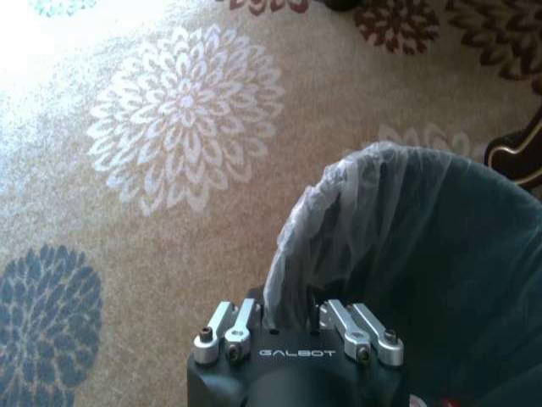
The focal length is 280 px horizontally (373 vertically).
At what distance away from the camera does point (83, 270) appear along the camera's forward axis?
1.707ft

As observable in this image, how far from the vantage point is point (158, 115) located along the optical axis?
0.679m

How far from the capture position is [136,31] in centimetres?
82.0

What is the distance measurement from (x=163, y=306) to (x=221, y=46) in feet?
1.813

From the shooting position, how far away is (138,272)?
0.514 meters

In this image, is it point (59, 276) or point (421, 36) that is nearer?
point (59, 276)

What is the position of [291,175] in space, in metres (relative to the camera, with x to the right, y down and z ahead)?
(0.036, -0.048, 0.587)

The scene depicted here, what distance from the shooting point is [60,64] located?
2.553ft

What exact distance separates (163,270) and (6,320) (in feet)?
0.918

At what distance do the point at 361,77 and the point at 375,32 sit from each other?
0.485 ft

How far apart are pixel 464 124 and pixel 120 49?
915 mm

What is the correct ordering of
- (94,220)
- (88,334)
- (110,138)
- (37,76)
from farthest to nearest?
1. (37,76)
2. (110,138)
3. (94,220)
4. (88,334)

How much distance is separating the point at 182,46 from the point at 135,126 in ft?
0.788

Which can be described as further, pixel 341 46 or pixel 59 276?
pixel 341 46

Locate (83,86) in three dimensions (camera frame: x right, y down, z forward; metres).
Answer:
(-0.516, -0.241, 0.736)

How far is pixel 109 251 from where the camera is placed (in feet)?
1.753

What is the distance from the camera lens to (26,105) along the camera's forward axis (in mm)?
715

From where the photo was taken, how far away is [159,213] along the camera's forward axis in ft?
1.851

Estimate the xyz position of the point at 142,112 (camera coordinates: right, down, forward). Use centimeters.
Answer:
(-33.1, -17.5, 68.7)

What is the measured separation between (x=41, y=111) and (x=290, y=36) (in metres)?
0.674

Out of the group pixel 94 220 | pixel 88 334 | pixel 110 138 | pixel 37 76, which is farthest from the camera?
pixel 37 76

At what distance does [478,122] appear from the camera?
0.618 meters

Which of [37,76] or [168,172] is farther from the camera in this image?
[37,76]
